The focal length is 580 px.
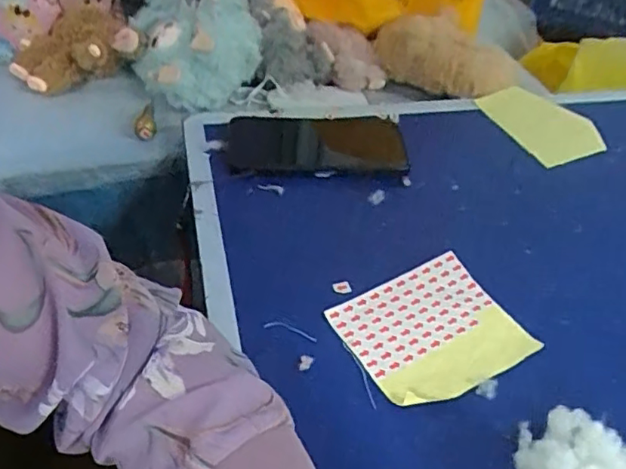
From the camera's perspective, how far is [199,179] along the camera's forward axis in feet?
1.622

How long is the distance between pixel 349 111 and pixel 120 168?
0.230 m

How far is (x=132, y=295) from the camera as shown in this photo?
31.0 cm

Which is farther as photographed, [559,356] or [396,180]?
[396,180]

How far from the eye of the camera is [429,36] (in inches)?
25.16

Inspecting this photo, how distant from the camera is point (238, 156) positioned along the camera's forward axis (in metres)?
0.518

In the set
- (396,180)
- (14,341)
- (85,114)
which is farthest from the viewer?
(85,114)

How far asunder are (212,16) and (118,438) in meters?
0.432

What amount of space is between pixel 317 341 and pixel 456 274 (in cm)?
12.6

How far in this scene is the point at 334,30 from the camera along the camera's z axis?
2.162 feet

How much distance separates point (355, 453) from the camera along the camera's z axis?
1.123 feet

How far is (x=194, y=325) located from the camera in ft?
1.057

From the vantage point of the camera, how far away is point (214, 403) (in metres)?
0.287

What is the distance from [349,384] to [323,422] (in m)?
0.032

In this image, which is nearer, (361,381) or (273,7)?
(361,381)

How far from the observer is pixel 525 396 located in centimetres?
38.7

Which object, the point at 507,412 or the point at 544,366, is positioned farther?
the point at 544,366

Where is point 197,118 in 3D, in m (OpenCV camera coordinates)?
(-0.111, -0.112, 0.557)

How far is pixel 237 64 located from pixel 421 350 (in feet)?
1.146

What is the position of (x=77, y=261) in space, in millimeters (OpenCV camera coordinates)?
(-122, 14, 302)

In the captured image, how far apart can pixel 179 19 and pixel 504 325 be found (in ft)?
1.495

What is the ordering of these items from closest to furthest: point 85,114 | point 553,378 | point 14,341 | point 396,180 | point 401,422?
point 14,341 < point 401,422 < point 553,378 < point 396,180 < point 85,114

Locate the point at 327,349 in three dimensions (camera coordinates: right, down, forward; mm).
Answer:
(10, 78, 395)
